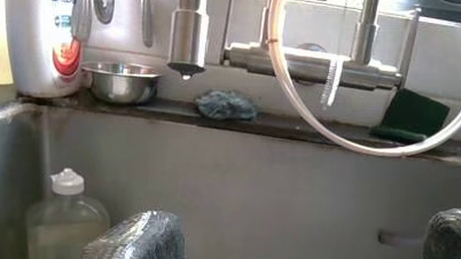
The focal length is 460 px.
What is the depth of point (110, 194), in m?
0.510
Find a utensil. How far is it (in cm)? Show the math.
Location: (115, 81)
Endpoints: (88, 79), (156, 87)
Apparent size = √((156 − 88)² + (87 − 79)²) = 68 px
Real size ≈ 6.9 cm
Distance from the camera = focal length × real size ÷ apparent size = 460 × 6.9 ÷ 68 = 46.7 cm
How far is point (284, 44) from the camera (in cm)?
50.9
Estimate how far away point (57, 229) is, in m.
0.455
